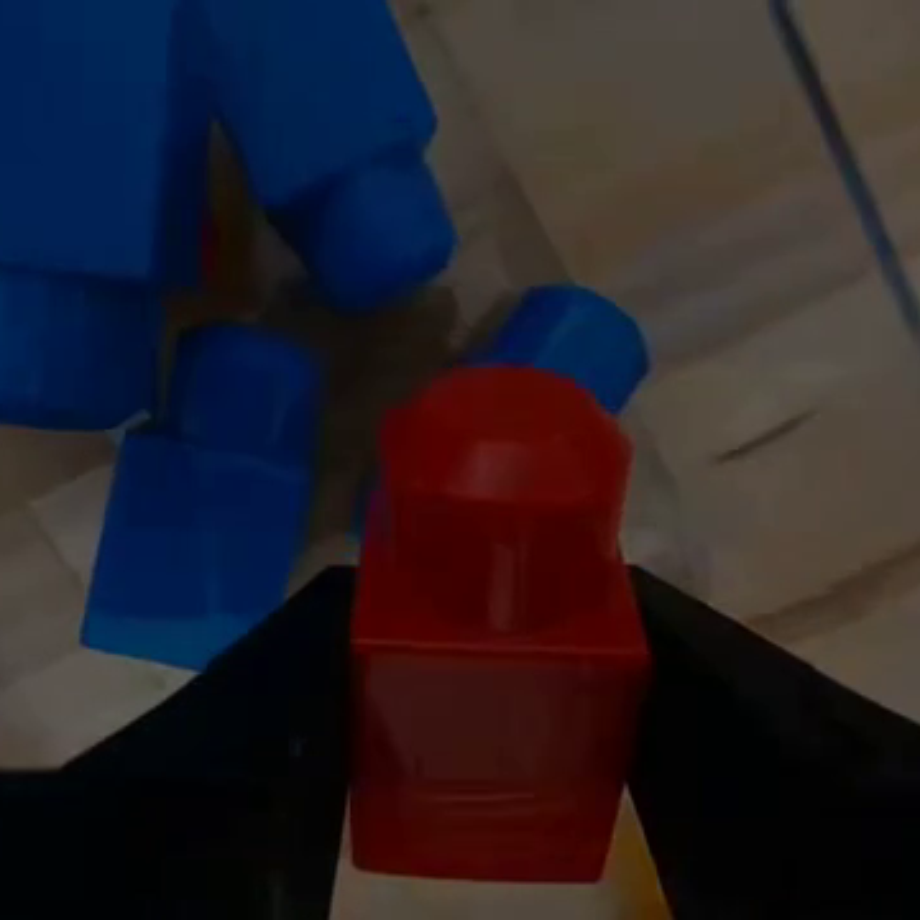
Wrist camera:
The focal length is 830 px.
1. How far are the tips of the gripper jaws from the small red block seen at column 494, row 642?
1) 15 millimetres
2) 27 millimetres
2) 27 millimetres
